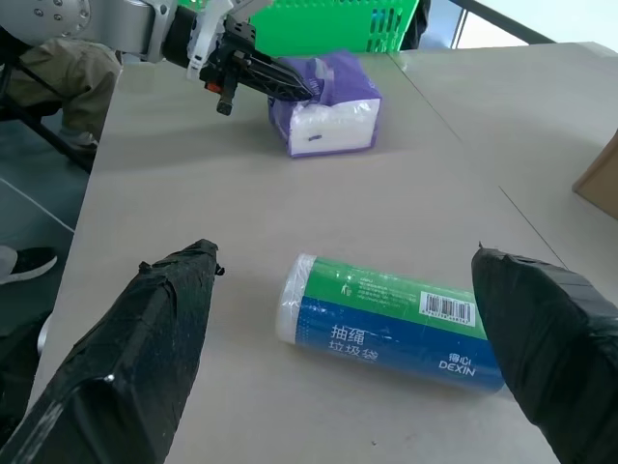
how far away is point (219, 389) from the camera in this shot
(Unit: centimetres)
22.5
Camera-to-point (570, 246) range? (Unit: centimetres)
31.3
How far from the camera would you say point (562, 337) is? (Unit: centimetres)
6.6
Give the depth of point (165, 428) relative to the camera. (Unit: centimetres)
6.9
how far apart point (460, 291) and point (547, 130)
(Unit: centimetres)
31.5
